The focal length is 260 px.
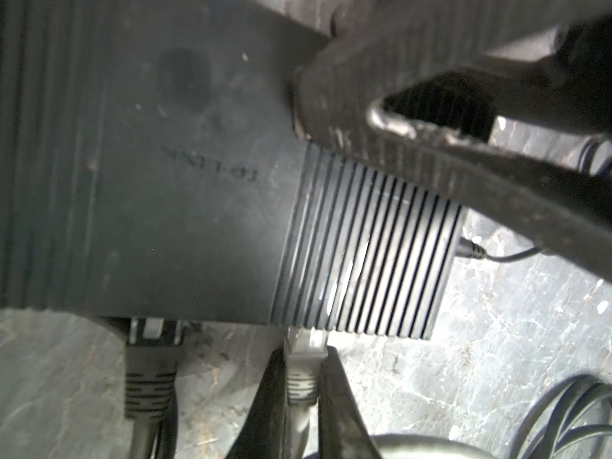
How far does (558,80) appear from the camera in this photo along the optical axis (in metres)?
0.067

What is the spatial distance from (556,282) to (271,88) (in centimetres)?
16.9

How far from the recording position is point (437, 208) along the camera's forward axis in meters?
0.072

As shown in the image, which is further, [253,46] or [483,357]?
[483,357]

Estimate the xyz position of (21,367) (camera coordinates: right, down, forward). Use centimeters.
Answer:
(-8.2, 3.7, 7.5)

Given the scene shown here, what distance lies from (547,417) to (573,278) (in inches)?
3.26

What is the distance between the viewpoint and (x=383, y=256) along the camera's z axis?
2.83 inches

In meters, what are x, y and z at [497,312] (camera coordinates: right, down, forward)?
(0.094, 0.038, 0.129)

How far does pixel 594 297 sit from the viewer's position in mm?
149

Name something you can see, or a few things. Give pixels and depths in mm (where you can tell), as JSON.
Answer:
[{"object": "black ribbed switch", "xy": [192, 222]}, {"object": "grey plug", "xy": [300, 383], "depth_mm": 77}, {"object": "black plug", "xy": [150, 369]}]

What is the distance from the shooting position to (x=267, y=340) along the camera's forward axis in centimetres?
9.5

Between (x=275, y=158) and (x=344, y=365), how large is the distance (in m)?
0.086

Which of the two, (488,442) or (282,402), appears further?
(488,442)

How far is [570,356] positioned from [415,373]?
0.361ft

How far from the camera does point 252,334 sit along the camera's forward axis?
0.093 meters

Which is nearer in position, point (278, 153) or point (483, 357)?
point (278, 153)

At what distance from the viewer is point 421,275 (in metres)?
0.076

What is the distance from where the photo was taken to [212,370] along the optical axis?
3.62 inches
